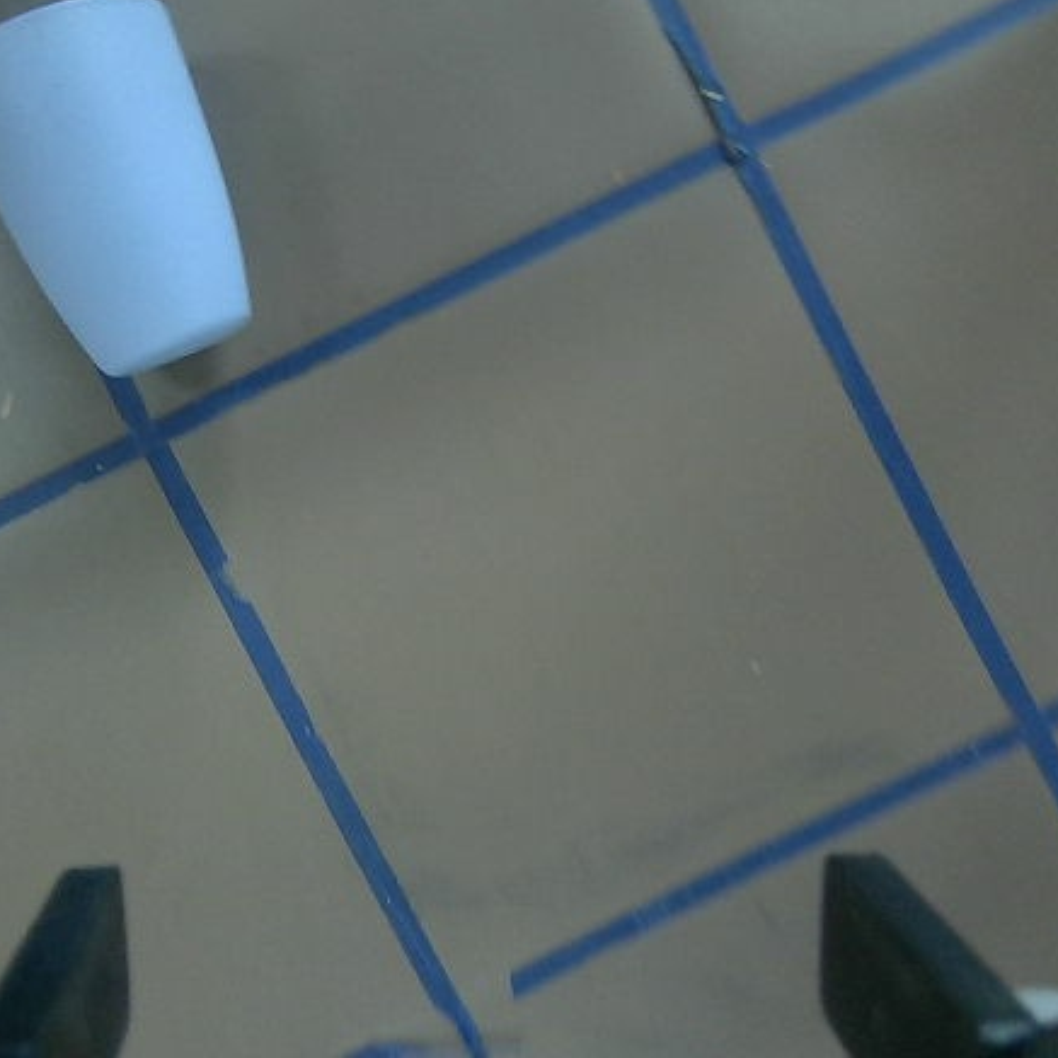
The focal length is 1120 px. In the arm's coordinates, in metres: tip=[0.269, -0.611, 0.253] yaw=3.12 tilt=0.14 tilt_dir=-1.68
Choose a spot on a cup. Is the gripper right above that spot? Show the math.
Cup: pixel (73, 107)
Spot straight below the gripper: (415, 664)
Error right in the picture ~ -0.101 m
Error up in the picture ~ 0.180 m
Picture right, in the arm's axes = (cos(yaw), sin(yaw)) = (cos(3.12), sin(3.12)) = (-1.000, 0.022)
Picture up, in the arm's axes = (-sin(yaw), cos(yaw)) = (-0.022, -1.000)
Move = error right * picture right + error up * picture up = -0.101 * (-1.000, 0.022) + 0.180 * (-0.022, -1.000) = (0.097, -0.182) m
Goal = tip + move = (0.269, -0.611) + (0.097, -0.182) = (0.366, -0.793) m
Length of the move = sqrt(0.097**2 + (-0.182)**2) = 0.206 m
Lined up (within 0.02 m)? 0.206 >= 0.02, so no
